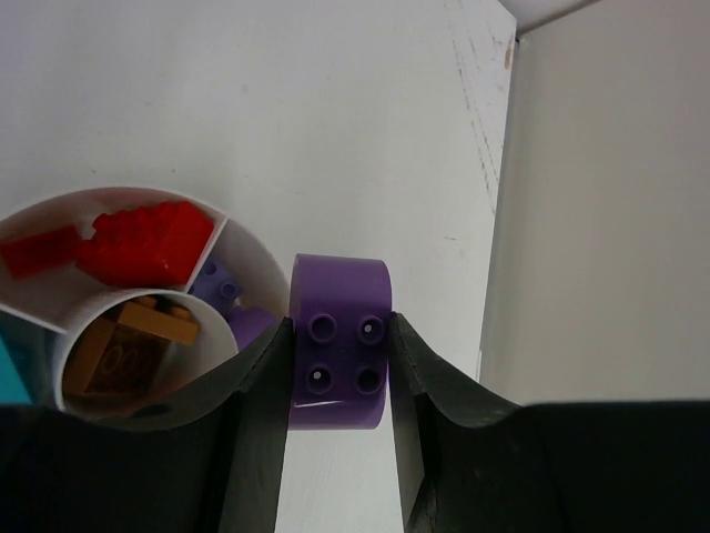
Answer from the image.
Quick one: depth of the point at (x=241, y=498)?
7.8cm
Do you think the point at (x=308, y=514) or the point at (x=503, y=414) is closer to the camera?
The point at (x=503, y=414)
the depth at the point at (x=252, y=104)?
31.0cm
